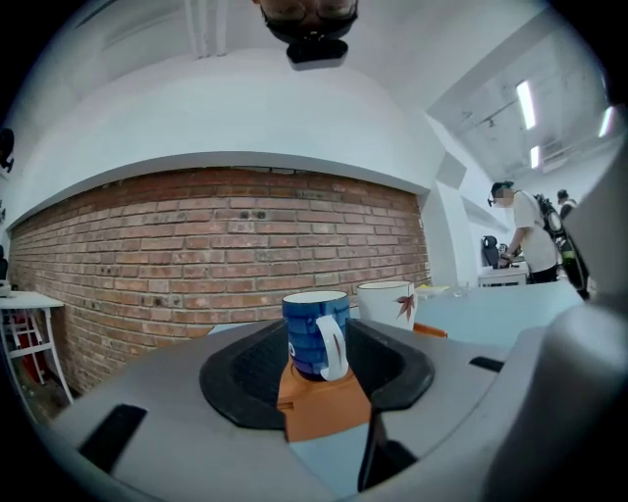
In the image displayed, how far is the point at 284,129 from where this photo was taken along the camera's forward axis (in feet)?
1.803

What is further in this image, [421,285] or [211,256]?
[421,285]

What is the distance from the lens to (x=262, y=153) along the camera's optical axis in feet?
1.686

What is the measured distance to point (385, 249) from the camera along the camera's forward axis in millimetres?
774

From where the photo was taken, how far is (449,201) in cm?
80.4

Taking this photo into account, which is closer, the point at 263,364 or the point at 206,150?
the point at 263,364

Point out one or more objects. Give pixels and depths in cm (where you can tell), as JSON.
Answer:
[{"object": "orange tray", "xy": [325, 412]}, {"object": "blue mug", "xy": [315, 328], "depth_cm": 12.5}]

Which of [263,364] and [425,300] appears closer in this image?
[263,364]

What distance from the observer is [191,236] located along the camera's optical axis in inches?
19.64

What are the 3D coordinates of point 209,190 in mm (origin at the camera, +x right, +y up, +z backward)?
(-470, 266, -545)

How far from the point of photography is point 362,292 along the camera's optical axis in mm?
179

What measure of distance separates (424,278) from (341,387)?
1.008m

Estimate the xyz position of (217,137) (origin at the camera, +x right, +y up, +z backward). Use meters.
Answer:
(-0.407, 0.468, -0.454)

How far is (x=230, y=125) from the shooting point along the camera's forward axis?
0.477 meters

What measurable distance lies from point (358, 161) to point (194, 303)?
0.954m

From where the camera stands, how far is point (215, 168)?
0.564 meters

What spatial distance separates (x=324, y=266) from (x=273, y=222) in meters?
0.294

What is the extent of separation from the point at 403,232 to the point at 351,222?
0.385m
